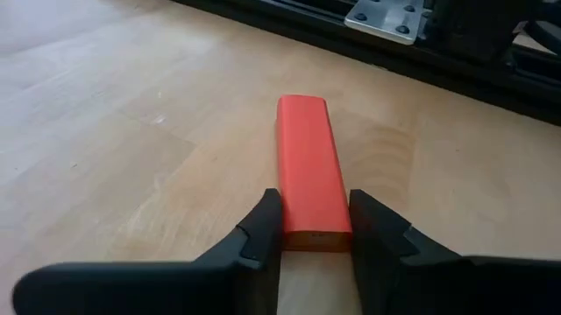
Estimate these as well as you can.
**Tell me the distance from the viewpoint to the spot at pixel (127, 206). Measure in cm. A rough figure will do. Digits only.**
10

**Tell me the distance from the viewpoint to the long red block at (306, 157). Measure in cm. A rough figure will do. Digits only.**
11

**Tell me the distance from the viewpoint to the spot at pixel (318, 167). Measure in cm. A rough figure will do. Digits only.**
11

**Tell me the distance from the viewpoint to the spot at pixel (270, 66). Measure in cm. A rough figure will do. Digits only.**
16

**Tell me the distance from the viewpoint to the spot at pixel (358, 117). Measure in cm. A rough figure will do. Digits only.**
15

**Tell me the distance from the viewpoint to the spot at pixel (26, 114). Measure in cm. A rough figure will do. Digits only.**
11

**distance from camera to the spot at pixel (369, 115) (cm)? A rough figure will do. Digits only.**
15

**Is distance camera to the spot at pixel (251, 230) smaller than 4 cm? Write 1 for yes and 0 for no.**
0

